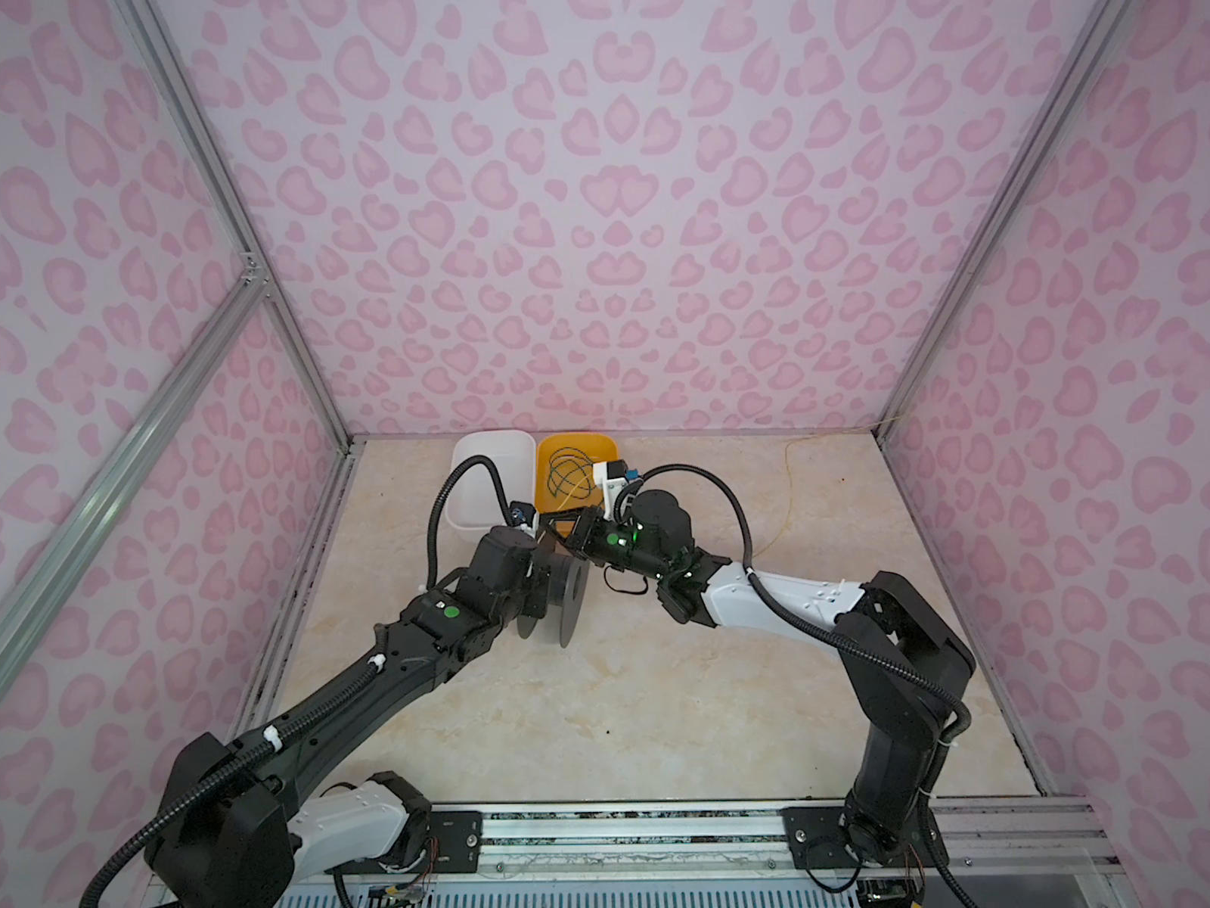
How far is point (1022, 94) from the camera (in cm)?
78.2
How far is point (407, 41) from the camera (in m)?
0.745
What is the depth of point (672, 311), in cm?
104.1
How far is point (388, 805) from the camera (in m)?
0.621
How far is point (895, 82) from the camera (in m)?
0.779
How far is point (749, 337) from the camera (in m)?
1.082
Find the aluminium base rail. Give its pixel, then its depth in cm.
(1042, 850), 74.4 cm
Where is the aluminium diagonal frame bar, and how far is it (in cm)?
(6, 617), 53.4 cm
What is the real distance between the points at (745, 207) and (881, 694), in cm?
74.8
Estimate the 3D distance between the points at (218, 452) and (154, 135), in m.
0.429
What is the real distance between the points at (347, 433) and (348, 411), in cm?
5.9
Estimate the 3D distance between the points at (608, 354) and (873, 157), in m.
0.525
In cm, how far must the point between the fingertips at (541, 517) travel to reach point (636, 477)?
15.0
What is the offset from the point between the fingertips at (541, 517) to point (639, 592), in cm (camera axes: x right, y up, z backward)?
13.7, -10.0, 4.4
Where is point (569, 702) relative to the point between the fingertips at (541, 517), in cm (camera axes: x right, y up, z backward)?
3.9, -28.8, -5.1
